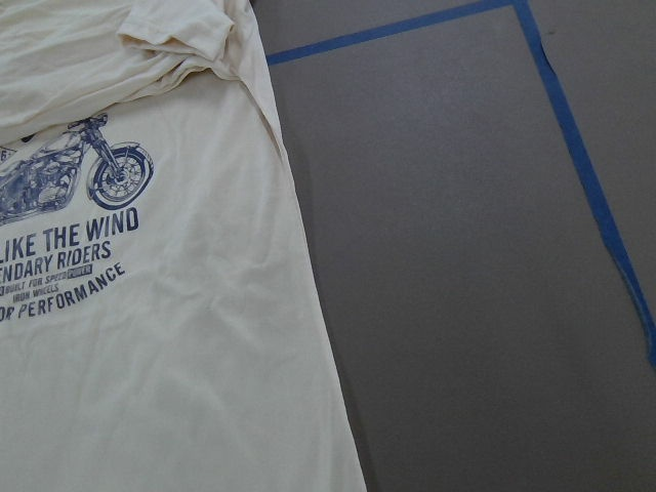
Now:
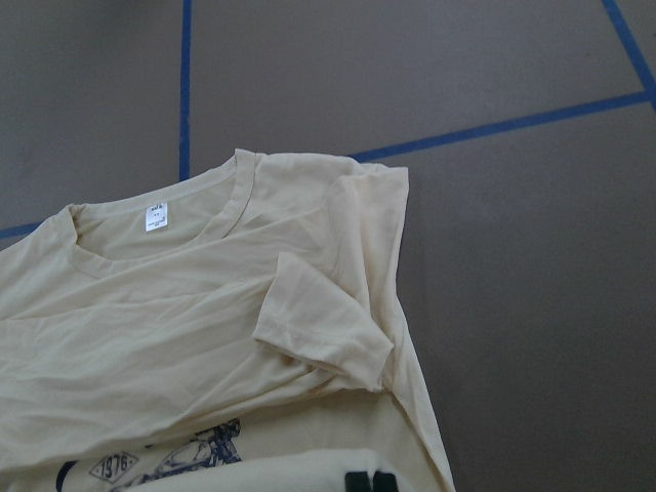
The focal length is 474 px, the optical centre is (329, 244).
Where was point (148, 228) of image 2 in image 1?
out of view
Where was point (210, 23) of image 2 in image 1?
out of view
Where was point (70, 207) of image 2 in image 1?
out of view
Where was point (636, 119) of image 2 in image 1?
[496, 21]
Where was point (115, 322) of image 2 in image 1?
out of view
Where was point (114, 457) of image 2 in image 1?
out of view
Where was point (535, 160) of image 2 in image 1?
[390, 68]
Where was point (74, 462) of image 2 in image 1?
out of view
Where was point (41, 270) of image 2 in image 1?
out of view
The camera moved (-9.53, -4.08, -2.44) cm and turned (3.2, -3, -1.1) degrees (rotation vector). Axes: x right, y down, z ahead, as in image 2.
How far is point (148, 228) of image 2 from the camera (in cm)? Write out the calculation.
Match in image 1: out of view, so can't triangulate
Depth ≈ 40.3 cm
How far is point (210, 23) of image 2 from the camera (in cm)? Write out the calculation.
Match in image 1: out of view, so can't triangulate
Depth ≈ 51.0 cm
